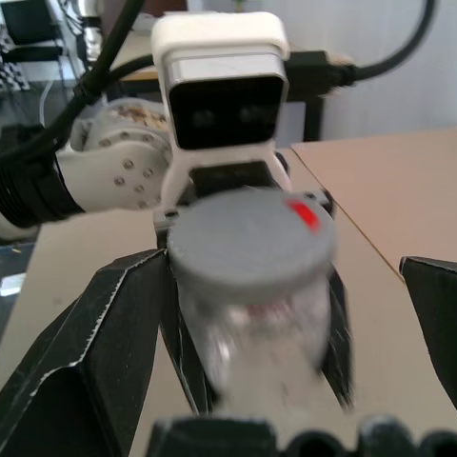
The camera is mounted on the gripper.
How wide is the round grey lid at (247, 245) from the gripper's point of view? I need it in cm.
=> 4.5 cm.
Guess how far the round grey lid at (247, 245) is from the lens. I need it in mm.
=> 101 mm.
